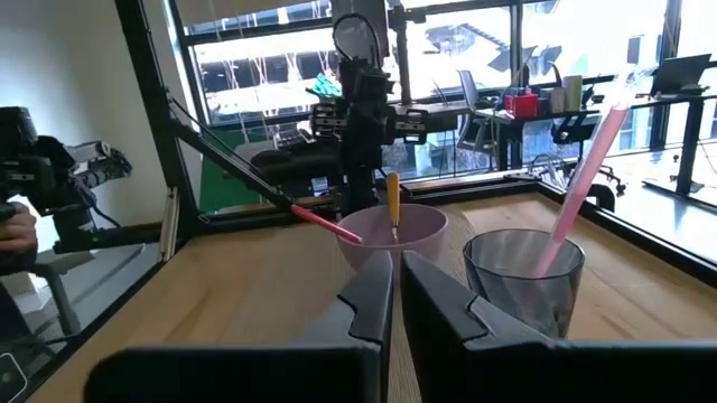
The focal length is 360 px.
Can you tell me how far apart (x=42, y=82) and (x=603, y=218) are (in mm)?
2858

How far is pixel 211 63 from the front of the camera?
3.102m

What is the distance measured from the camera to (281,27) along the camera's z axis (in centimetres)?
302.7

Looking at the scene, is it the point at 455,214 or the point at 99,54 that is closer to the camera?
the point at 455,214

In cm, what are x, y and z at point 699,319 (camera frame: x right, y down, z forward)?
(32.9, 11.3, 34.8)

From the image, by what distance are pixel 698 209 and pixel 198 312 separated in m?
3.298

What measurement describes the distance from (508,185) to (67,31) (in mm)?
2848

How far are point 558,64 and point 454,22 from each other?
97.4cm

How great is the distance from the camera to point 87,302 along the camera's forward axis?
52.7 centimetres

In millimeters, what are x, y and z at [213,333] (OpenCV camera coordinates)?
(-171, 152, 421)

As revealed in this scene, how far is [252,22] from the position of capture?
3009mm

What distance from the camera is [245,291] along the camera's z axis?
505 mm

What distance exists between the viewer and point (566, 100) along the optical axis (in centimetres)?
253.5

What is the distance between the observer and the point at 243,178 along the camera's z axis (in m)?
0.671

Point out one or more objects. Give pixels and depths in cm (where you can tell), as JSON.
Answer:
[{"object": "dark clear cup", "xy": [524, 274]}, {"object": "lilac bowl", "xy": [392, 230], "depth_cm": 53.2}]

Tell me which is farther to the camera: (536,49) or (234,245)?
(536,49)

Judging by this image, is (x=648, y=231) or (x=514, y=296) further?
(x=648, y=231)

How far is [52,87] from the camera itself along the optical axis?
218.6 cm
